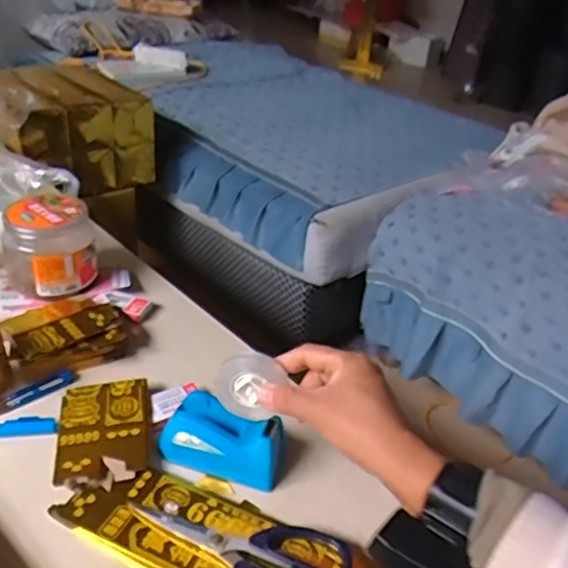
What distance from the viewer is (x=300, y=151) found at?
142.0 centimetres

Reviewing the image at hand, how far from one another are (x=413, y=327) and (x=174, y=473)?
828 millimetres

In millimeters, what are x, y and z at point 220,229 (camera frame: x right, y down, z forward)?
(-146, -127, 1410)

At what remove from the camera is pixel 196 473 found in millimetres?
577

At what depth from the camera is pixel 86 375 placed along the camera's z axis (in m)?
0.676

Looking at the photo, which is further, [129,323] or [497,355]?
[497,355]

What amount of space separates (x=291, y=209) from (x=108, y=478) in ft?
2.664

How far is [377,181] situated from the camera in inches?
54.95

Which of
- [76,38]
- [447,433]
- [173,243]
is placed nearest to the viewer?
[447,433]

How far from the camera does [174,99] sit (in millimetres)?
1671

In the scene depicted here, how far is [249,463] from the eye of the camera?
0.562 m

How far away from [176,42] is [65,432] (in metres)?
1.908

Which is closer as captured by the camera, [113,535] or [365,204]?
[113,535]

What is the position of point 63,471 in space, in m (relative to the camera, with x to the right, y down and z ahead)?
(-0.201, 0.170, 0.553)

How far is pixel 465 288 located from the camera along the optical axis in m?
1.164

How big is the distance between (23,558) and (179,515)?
126 mm

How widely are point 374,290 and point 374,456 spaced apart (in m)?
0.937

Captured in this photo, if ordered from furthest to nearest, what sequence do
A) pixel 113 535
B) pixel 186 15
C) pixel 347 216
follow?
pixel 186 15, pixel 347 216, pixel 113 535

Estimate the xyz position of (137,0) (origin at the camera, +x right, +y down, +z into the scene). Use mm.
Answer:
(-540, -1043, 2238)

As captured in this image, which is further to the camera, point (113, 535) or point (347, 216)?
point (347, 216)

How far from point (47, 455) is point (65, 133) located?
87.2 cm

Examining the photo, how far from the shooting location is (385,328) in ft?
4.585

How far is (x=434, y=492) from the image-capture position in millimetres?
405
